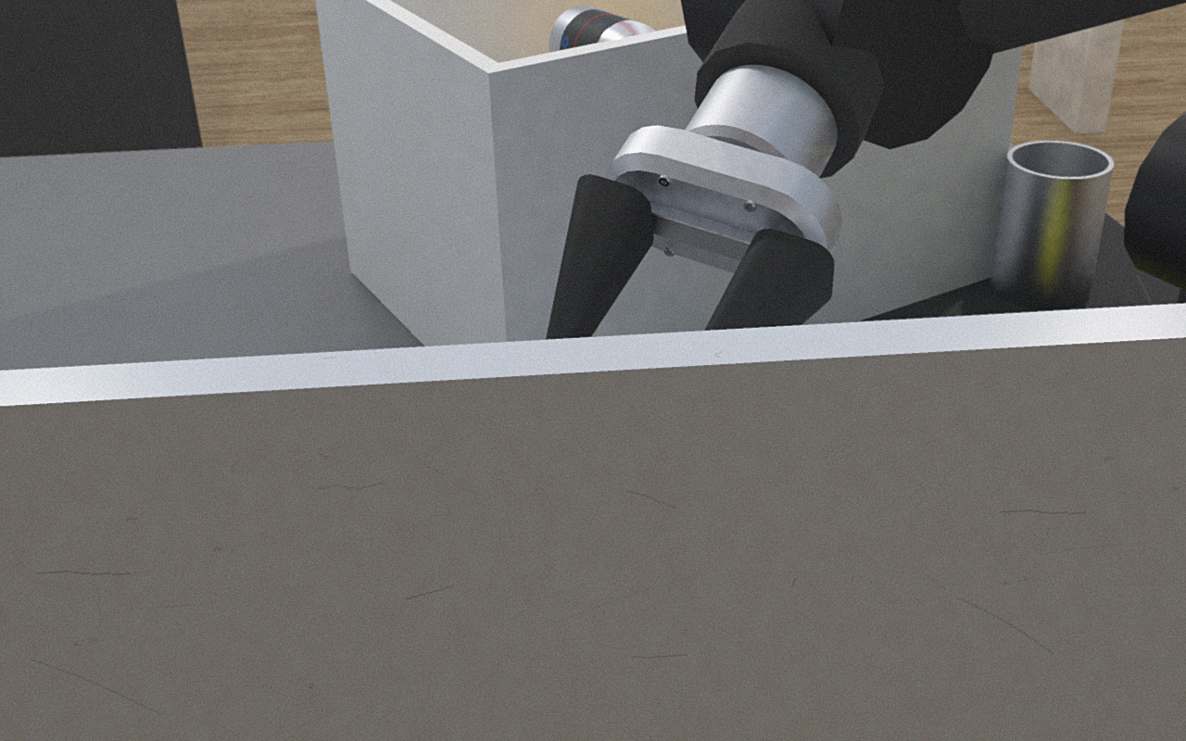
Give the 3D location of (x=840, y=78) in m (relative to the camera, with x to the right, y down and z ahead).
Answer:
(0.095, -0.112, 0.523)

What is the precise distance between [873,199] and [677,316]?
0.15 meters

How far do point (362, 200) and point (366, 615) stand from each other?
54.7 centimetres

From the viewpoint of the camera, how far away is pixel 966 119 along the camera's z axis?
34.79 inches

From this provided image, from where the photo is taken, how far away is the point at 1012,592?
17.30 inches

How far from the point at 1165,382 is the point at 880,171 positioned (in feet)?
1.58

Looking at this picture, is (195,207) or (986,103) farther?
(195,207)

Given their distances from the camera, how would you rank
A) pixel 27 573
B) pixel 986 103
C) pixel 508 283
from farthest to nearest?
1. pixel 986 103
2. pixel 508 283
3. pixel 27 573

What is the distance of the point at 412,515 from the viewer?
40.8 cm

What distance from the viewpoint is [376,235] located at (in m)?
0.93

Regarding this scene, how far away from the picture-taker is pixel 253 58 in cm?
453.7

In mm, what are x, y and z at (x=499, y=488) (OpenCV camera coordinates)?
(-28, 35, 405)

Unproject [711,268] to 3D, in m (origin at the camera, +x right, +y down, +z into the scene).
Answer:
(0.072, -0.062, 0.828)

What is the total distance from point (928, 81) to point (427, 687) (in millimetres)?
315

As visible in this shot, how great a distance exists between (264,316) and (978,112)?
0.50 meters

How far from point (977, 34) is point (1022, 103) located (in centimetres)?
364.3

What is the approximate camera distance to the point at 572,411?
1.290ft

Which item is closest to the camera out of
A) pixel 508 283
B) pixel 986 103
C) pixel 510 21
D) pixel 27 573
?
pixel 27 573

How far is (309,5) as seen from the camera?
16.674ft

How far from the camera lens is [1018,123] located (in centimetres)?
383.7

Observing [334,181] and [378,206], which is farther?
[334,181]

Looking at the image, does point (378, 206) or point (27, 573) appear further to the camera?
point (378, 206)

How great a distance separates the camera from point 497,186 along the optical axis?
726mm
